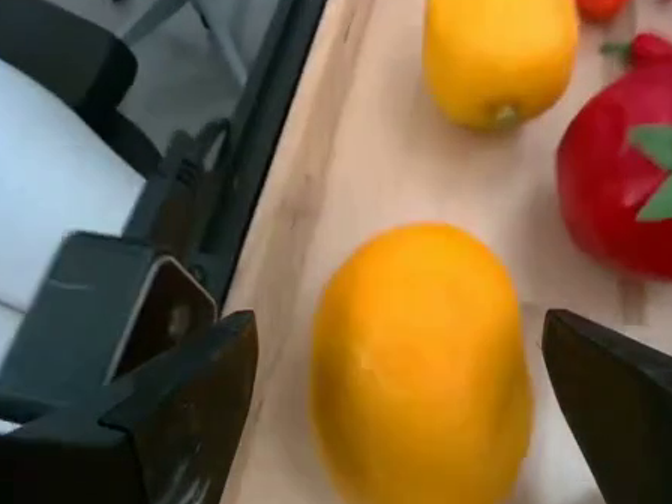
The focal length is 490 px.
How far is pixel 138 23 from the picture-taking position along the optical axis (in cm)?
120.8

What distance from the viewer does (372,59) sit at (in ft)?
0.688

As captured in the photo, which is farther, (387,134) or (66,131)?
(66,131)

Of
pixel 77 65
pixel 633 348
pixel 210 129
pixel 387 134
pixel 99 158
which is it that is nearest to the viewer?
pixel 633 348

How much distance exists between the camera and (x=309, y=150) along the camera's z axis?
19.2cm

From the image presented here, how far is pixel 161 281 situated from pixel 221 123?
0.088 metres

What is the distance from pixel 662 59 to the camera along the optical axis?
7.71 inches

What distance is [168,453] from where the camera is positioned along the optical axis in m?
0.068

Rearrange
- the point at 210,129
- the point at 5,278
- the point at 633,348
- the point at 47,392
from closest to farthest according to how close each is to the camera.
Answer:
the point at 633,348, the point at 47,392, the point at 210,129, the point at 5,278

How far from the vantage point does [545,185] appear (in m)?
0.182

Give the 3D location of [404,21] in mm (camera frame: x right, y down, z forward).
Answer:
(31, -105, 218)

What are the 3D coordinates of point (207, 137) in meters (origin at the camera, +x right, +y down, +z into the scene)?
(-0.043, -0.039, 0.165)

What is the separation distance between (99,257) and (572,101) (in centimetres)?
18.6

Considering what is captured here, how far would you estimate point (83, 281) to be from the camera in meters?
0.113

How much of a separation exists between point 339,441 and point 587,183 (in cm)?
9.8

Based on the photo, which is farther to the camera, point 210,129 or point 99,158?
point 99,158

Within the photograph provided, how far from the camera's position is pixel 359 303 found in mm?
115

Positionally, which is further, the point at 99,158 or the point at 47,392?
the point at 99,158

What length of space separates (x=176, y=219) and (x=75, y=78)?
0.408m

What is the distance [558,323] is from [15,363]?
0.373 ft

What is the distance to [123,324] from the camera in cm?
10.9

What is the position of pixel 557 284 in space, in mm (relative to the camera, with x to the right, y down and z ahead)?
(77, 11, 166)

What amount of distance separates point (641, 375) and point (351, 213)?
0.120 metres
